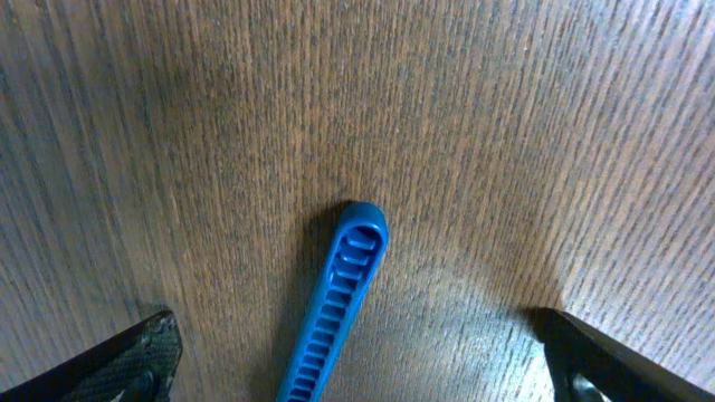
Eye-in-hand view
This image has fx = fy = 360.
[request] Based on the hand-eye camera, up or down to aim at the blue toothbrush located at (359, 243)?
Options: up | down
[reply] up
